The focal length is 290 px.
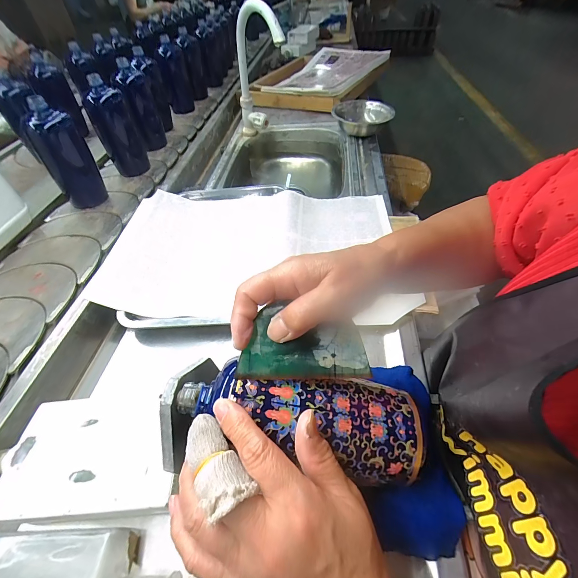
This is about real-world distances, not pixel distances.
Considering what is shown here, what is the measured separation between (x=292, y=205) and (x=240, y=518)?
0.490 meters

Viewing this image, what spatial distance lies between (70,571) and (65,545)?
21 millimetres

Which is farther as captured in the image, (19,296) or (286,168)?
(286,168)

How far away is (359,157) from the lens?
0.710m

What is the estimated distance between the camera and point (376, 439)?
0.209 metres

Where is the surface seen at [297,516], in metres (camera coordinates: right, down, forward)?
(0.004, 0.119, 0.152)

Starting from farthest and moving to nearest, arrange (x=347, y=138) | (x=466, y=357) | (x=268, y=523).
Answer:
(x=347, y=138) → (x=466, y=357) → (x=268, y=523)

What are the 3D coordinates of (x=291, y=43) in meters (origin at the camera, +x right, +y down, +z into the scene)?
(0.014, -1.309, 1.547)

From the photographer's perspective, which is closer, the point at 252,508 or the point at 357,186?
the point at 252,508

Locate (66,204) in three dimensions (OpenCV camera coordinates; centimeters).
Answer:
(-47.7, -18.0, 62.1)

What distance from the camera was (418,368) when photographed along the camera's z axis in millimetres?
360

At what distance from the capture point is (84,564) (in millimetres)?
231

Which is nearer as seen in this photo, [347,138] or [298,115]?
[347,138]

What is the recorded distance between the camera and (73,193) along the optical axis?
23.78 inches

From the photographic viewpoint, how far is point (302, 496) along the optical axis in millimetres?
157

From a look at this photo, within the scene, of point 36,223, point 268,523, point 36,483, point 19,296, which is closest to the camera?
point 268,523

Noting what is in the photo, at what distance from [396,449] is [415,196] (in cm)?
103.5

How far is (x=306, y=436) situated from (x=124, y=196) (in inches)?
26.17

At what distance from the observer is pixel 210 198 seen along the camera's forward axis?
2.027 feet

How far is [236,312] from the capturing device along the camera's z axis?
0.206m

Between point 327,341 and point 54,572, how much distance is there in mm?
284

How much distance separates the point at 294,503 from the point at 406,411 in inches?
4.56

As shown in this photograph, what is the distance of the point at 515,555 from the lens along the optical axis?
0.578 ft
